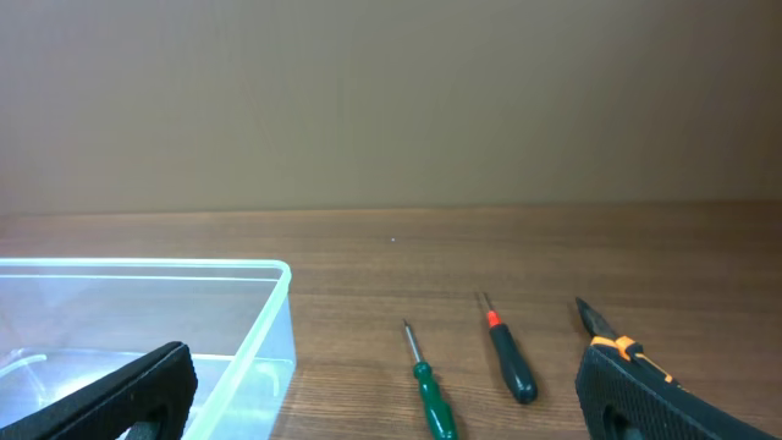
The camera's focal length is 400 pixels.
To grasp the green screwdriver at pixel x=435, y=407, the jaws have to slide right.
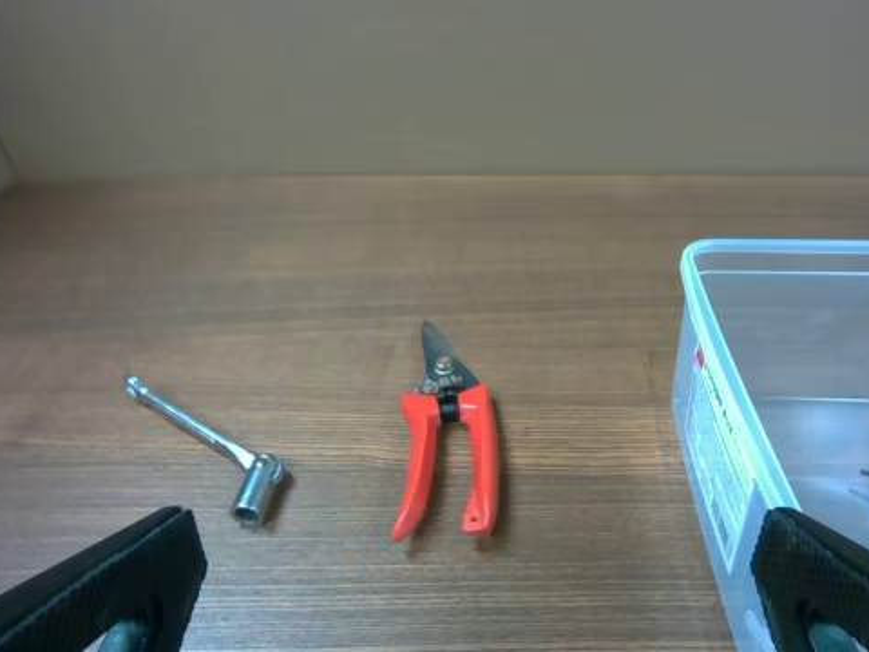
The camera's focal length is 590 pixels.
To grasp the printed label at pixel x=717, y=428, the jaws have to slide right.
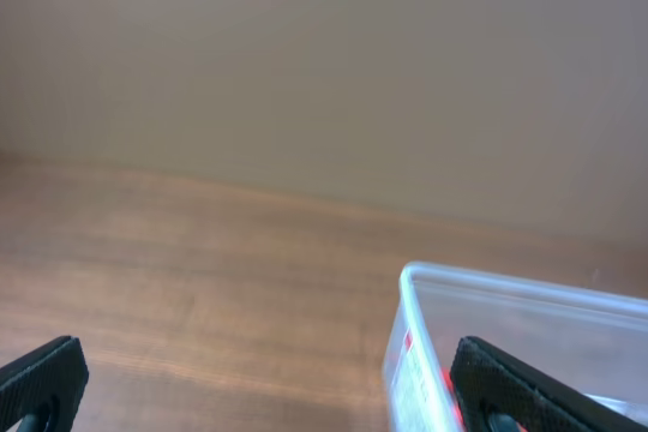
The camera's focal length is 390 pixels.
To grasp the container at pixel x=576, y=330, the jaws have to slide right.
